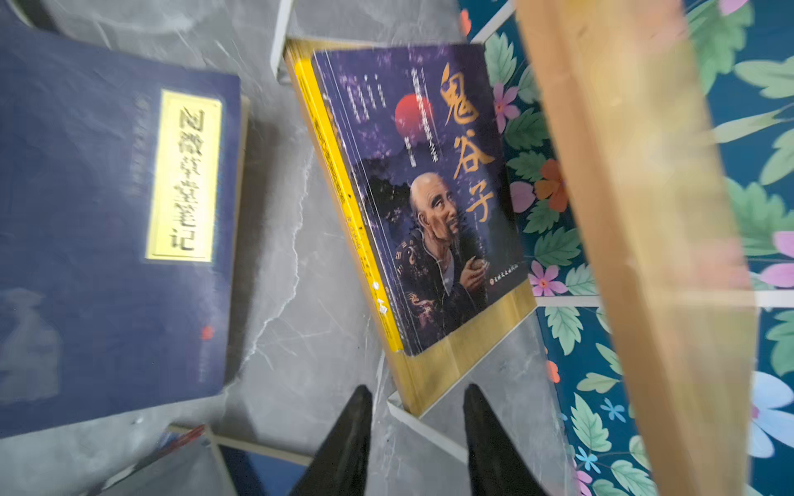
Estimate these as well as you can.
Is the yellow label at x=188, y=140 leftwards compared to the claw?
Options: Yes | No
Yes

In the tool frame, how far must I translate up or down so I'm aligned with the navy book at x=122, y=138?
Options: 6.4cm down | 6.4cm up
6.4cm up

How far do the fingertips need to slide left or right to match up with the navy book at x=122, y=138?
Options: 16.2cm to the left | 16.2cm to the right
16.2cm to the left

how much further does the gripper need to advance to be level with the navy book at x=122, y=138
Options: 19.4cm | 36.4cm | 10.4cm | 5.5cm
10.4cm

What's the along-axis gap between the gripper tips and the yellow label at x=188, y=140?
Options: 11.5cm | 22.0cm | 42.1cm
11.5cm

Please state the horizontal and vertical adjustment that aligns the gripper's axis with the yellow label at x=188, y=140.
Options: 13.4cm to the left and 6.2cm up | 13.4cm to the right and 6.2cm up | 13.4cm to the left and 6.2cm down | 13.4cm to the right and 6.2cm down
13.4cm to the left and 6.2cm up

